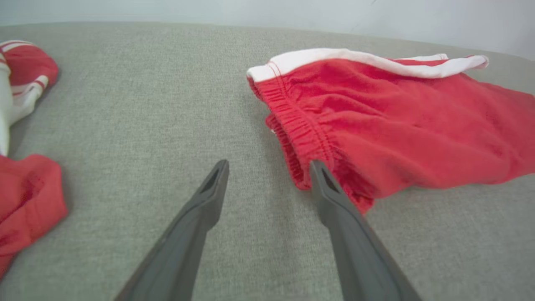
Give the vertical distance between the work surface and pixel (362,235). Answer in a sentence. Relative to the work surface, the height of pixel (362,235) is 6.6 cm.
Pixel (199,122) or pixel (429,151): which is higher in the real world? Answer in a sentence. The one that's higher is pixel (429,151).
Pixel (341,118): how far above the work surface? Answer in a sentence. Measured up from the work surface, pixel (341,118) is at 4.4 cm.
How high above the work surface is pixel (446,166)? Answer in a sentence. Relative to the work surface, the height of pixel (446,166) is 3.0 cm.
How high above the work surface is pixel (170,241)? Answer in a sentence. Pixel (170,241) is 5.8 cm above the work surface.
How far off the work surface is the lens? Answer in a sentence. The camera is 13.1 cm above the work surface.
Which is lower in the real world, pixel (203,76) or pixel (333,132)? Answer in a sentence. The one that's lower is pixel (203,76).
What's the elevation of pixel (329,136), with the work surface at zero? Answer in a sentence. Relative to the work surface, the height of pixel (329,136) is 4.3 cm.
